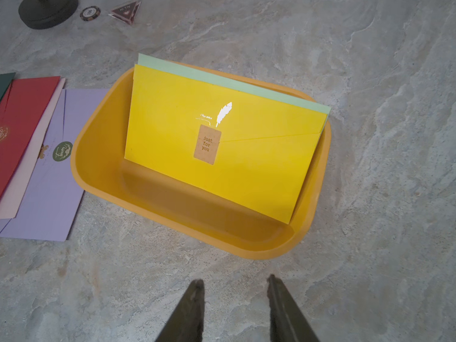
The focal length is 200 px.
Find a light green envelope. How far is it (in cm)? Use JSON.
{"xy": [236, 84], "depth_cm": 19.8}
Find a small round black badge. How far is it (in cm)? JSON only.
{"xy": [90, 13], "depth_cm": 40.8}
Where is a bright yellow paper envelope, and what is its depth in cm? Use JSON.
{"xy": [252, 167], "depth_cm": 21.3}
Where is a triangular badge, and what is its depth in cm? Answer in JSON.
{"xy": [125, 10], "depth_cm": 40.1}
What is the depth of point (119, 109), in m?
0.232
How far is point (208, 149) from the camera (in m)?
0.221
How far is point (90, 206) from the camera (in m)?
0.253
